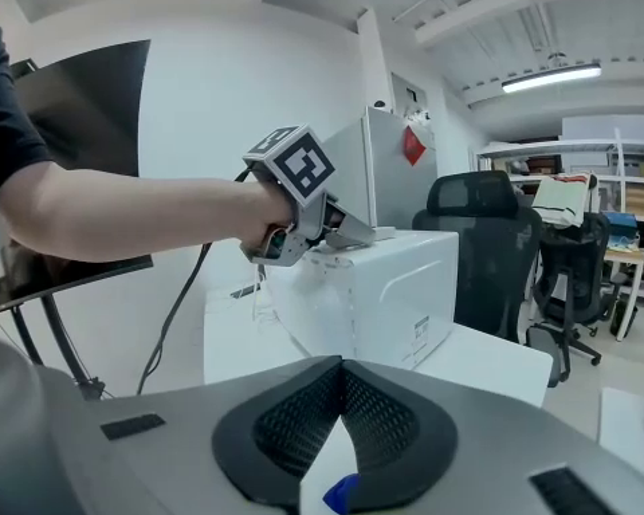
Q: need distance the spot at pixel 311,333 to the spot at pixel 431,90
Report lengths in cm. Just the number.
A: 223.5
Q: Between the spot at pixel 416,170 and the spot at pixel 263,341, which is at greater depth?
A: spot at pixel 416,170
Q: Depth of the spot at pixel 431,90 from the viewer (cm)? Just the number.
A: 139.2
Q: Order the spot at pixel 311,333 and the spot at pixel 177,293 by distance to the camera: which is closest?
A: spot at pixel 311,333
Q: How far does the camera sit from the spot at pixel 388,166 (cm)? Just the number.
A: 79.2
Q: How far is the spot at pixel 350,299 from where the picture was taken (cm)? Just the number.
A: 25.2
